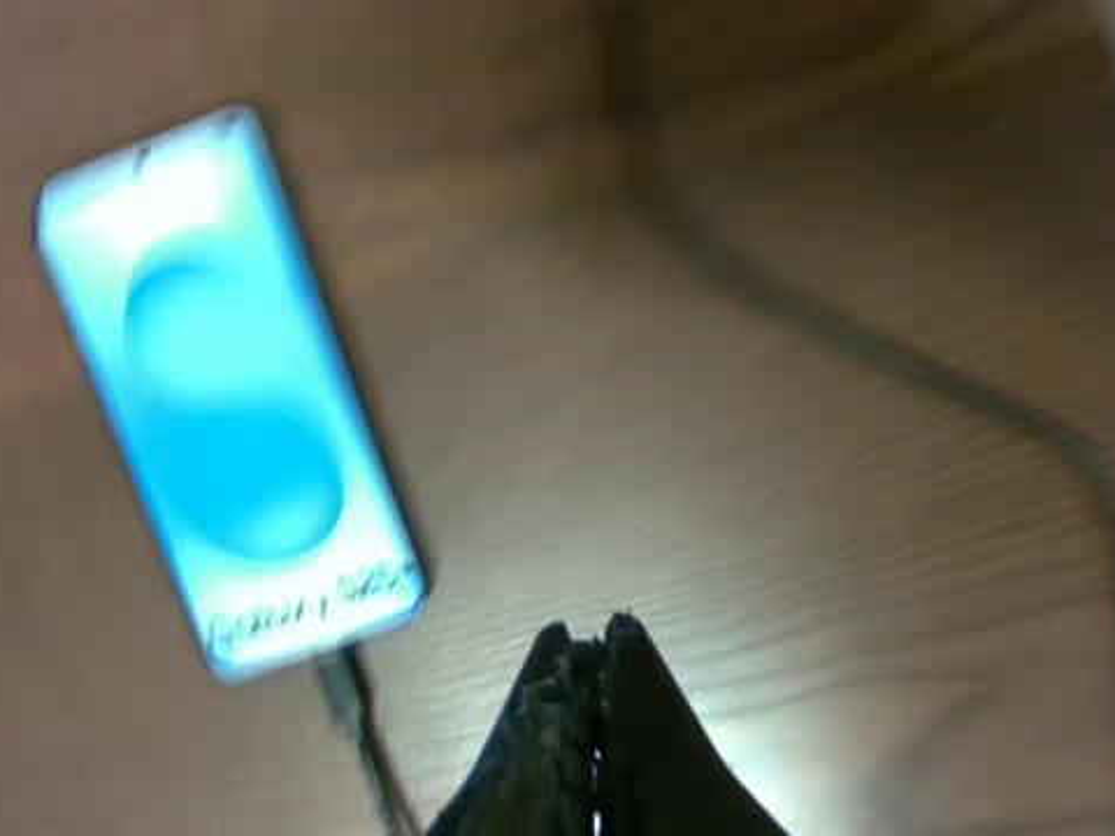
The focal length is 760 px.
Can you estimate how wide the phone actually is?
about 7.6 cm
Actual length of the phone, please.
about 16.5 cm
